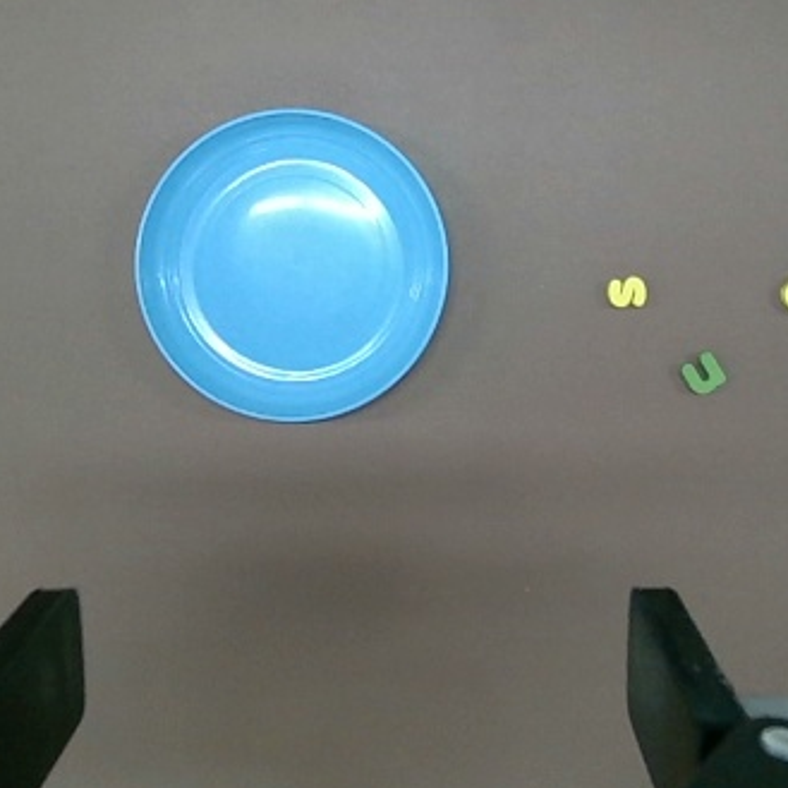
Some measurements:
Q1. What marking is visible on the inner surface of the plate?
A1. A circular ridge runs around its flat centre.

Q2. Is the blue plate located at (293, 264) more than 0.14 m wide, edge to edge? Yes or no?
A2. yes

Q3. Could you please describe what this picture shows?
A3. A round blue plate and a few small yellow and green pieces, some shaped like letters, lie on a plain brownish-grey surface, with dark gripper fingers visible at the lower edges.

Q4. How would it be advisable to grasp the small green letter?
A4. Pinch it gently by its opposite sides.

